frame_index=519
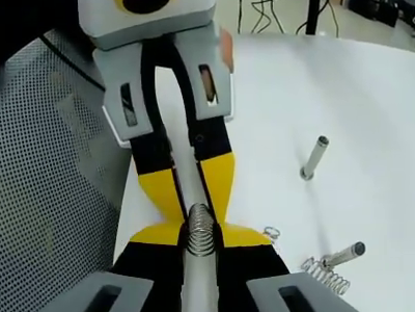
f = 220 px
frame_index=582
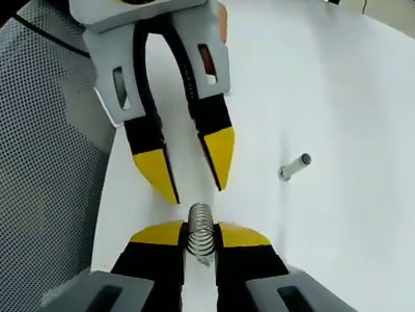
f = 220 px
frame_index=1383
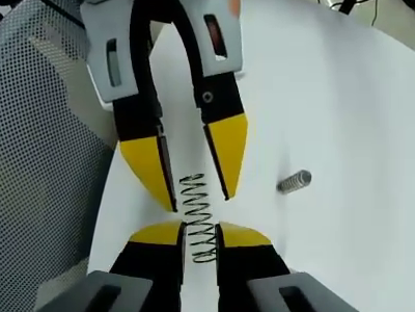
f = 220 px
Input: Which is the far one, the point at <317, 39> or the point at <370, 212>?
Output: the point at <317, 39>
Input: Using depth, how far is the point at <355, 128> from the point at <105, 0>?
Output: ~0.326 m
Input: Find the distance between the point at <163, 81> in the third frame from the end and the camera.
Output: ~0.353 m
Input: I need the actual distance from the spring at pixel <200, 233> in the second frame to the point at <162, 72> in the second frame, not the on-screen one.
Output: ~0.231 m
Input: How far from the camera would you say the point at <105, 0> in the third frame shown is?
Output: ~0.085 m
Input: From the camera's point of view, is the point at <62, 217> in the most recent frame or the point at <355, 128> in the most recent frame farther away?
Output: the point at <355, 128> in the most recent frame
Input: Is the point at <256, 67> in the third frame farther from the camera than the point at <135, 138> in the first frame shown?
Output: yes
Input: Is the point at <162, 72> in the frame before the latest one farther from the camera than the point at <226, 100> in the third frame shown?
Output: yes
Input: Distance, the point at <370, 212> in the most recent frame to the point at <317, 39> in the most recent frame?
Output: ~0.293 m
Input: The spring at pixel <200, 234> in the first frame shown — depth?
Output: ~0.119 m
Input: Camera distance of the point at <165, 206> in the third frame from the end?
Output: ~0.128 m
